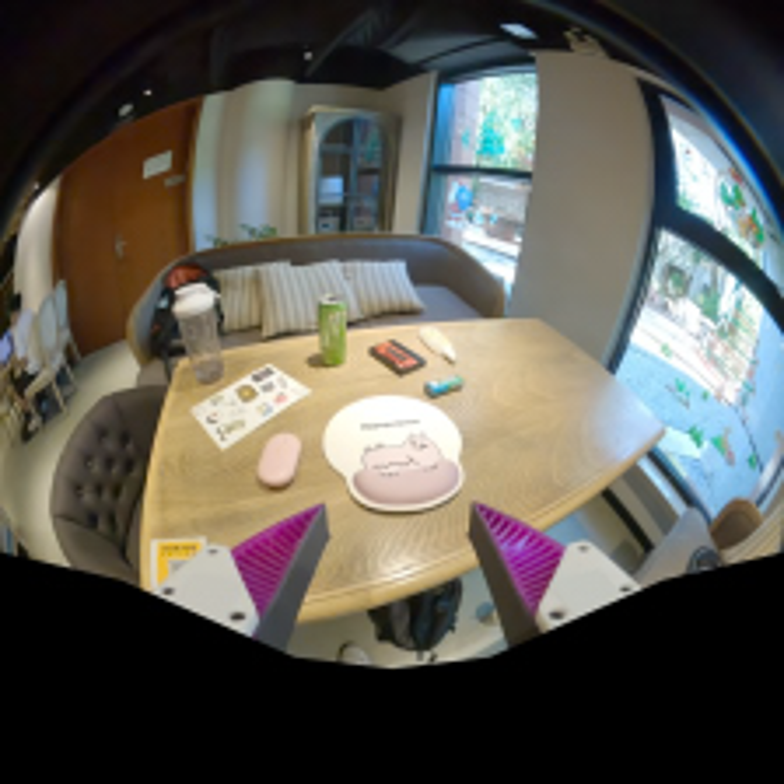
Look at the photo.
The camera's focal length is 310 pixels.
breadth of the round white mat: 214 millimeters.
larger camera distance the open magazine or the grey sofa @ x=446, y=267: The grey sofa.
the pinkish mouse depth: 431 millimeters.
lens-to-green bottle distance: 623 millimeters.
